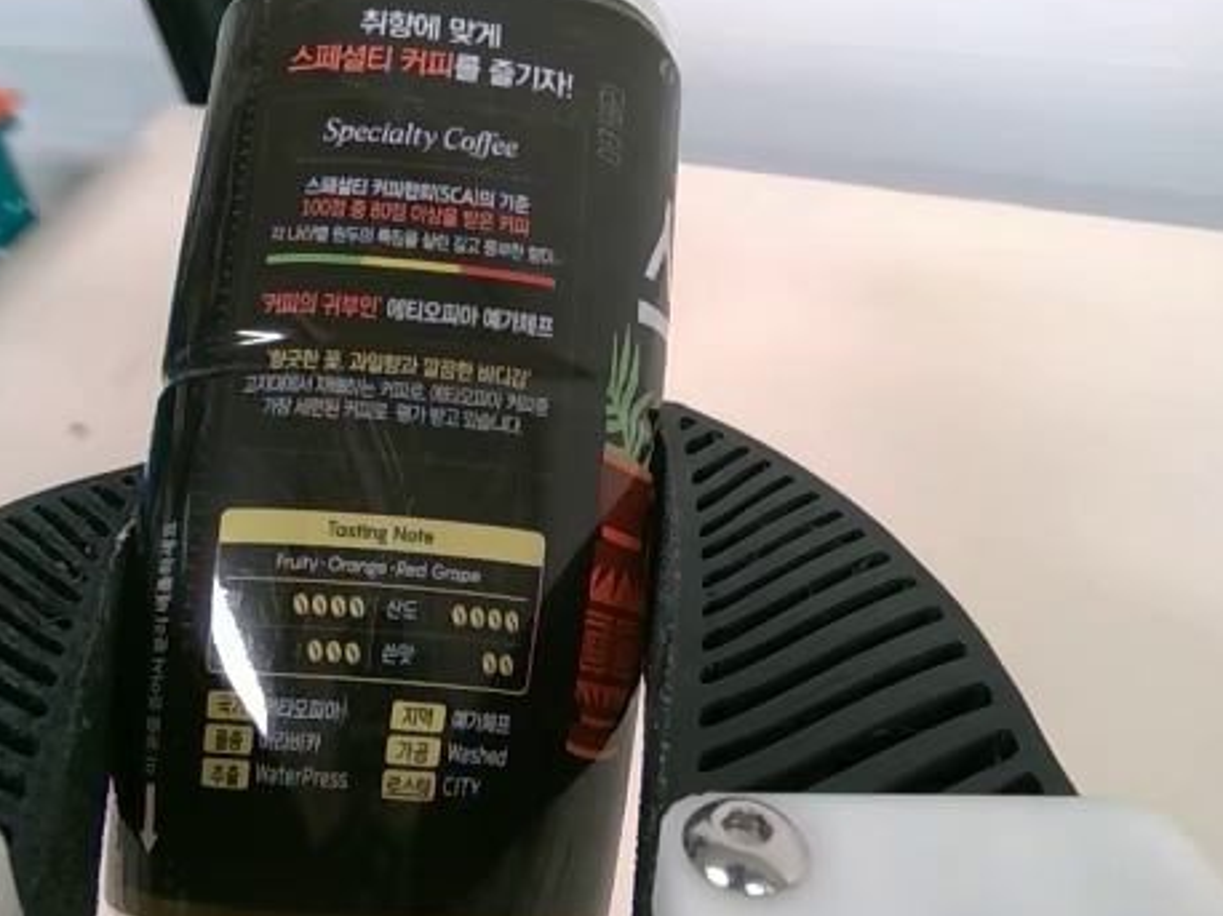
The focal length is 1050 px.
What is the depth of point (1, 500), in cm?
40.9
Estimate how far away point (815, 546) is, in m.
0.10
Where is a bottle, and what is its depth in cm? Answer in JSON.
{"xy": [380, 652], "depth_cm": 9.6}
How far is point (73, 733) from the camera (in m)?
0.08
